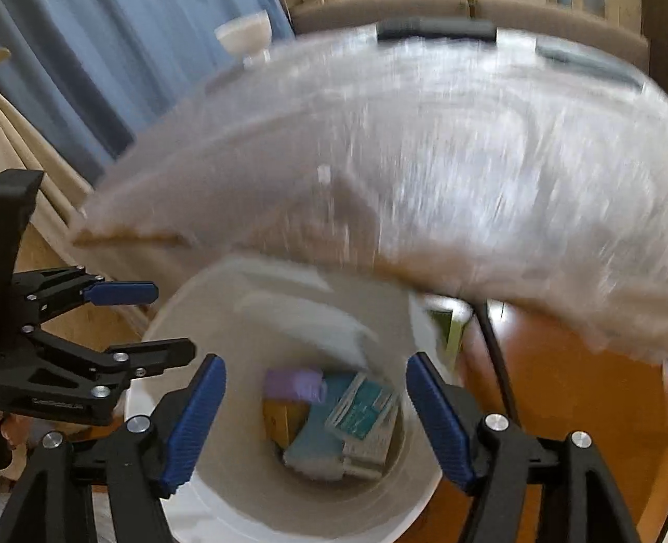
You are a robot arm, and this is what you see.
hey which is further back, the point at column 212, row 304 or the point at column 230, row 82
the point at column 230, row 82

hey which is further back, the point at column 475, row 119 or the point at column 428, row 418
the point at column 475, row 119

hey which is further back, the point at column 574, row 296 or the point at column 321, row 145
the point at column 321, row 145

